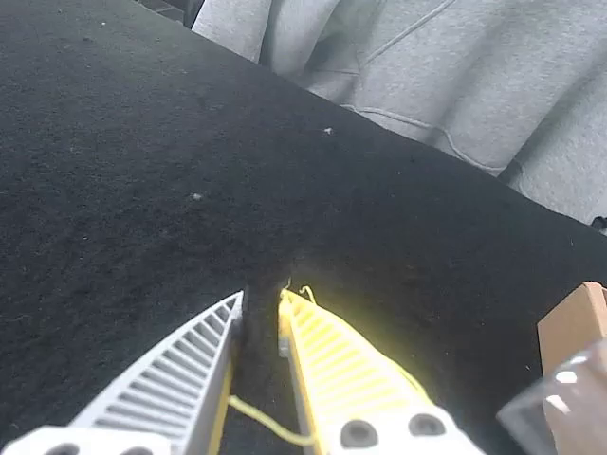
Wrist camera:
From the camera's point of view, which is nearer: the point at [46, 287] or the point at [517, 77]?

the point at [46, 287]

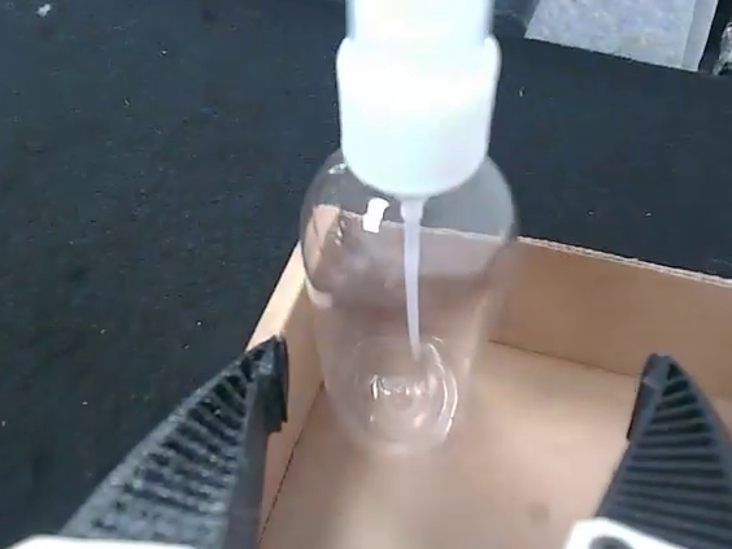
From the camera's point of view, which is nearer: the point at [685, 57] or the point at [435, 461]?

the point at [435, 461]

